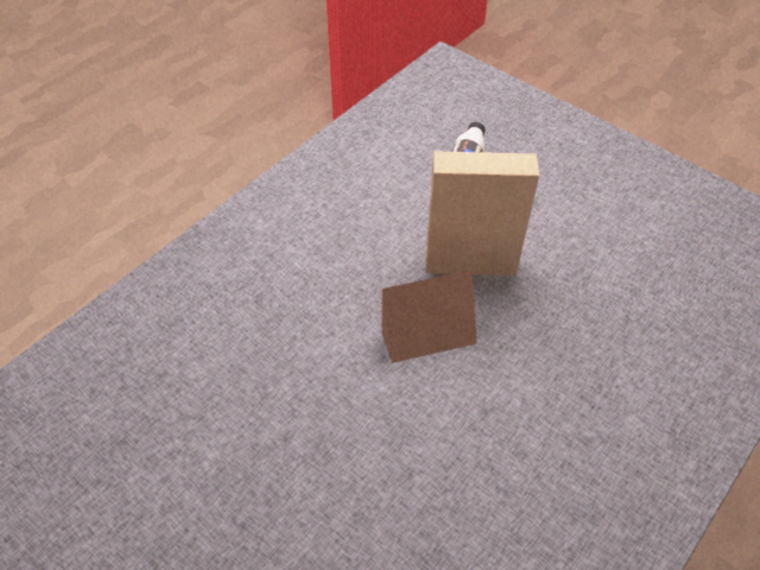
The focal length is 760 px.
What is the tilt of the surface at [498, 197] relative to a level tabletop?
90 deg
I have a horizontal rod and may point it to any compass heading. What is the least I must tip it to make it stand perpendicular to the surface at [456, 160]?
90 deg
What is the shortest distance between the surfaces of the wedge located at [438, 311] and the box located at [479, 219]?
74 mm
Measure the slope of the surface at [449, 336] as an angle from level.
63 deg
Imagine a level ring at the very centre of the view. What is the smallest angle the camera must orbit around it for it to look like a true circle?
38 deg
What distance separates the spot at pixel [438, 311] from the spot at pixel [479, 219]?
140 mm
